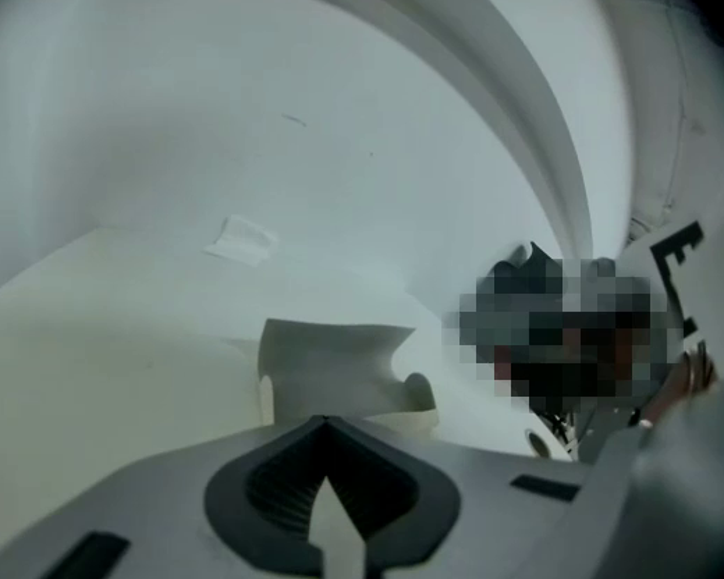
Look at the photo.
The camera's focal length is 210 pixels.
From the viewpoint of this photo, the spot at (x=330, y=260) is 50.4 cm away.
Depth comparison of the spot at (x=369, y=244) and the spot at (x=155, y=418): the farther is the spot at (x=369, y=244).
When the spot at (x=389, y=288) and the spot at (x=436, y=350) are compared by camera distance, the farther is the spot at (x=389, y=288).
Of the spot at (x=391, y=142) and the spot at (x=146, y=297), the more distant from the viewpoint is the spot at (x=391, y=142).
Measured point to point, the spot at (x=389, y=288) and the spot at (x=436, y=350) are 24.1 cm apart.
In the real scene, the spot at (x=369, y=244) and the spot at (x=155, y=418) are separated by 51.3 cm, point to point.
